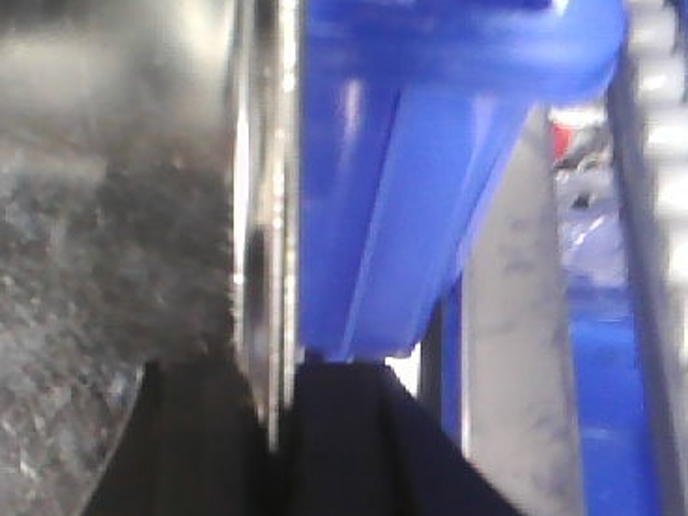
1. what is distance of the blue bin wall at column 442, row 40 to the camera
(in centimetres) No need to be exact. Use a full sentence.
Relative to the camera, the blue bin wall at column 442, row 40 sits at a depth of 22 cm.
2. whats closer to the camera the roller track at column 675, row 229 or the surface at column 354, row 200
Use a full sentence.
Looking at the roller track at column 675, row 229 and the surface at column 354, row 200, the camera sits closer to the surface at column 354, row 200.
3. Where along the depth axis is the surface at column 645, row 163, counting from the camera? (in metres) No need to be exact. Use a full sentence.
The surface at column 645, row 163 lies at roughly 0.43 m from the camera.
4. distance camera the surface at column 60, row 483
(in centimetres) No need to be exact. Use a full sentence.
In camera coordinates, the surface at column 60, row 483 has a depth of 17 cm.
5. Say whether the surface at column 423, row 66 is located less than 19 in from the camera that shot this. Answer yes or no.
yes
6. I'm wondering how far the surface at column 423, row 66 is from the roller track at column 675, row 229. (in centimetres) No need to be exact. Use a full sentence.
The roller track at column 675, row 229 and the surface at column 423, row 66 are 22 cm apart.
